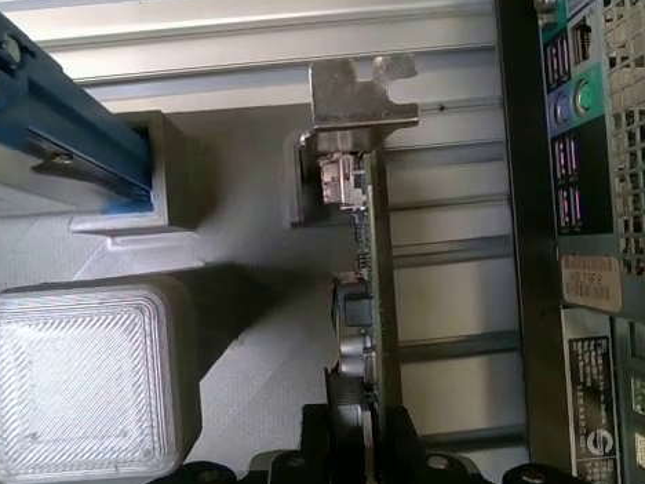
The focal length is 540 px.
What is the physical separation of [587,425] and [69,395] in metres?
0.197

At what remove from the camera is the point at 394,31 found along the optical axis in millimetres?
227

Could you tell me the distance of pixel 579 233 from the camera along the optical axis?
193 mm

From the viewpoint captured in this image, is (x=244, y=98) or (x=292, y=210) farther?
(x=244, y=98)

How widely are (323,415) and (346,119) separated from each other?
0.250ft

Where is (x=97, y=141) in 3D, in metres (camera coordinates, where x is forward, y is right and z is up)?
(0.137, -0.057, 0.026)

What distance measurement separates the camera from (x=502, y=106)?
0.700 feet

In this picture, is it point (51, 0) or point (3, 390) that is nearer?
point (3, 390)

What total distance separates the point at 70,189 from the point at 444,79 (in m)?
0.152

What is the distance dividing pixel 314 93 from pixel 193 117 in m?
0.138

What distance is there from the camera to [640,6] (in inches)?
5.98

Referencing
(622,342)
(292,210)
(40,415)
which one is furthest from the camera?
(622,342)

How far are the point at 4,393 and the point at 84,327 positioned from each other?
15 mm

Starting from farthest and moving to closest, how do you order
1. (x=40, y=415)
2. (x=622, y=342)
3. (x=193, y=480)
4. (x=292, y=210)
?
(x=622, y=342) > (x=292, y=210) > (x=193, y=480) > (x=40, y=415)

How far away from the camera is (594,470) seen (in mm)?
207

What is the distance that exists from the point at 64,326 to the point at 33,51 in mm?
61

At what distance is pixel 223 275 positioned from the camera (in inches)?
8.51

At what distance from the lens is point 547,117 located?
0.209 m

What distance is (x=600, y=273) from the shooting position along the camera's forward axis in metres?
0.181

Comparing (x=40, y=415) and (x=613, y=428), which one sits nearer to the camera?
(x=40, y=415)

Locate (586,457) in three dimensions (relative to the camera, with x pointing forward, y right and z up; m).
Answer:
(0.207, 0.102, -0.083)

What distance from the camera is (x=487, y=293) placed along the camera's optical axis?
224 millimetres

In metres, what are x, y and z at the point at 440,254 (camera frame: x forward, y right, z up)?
(0.225, 0.049, -0.005)
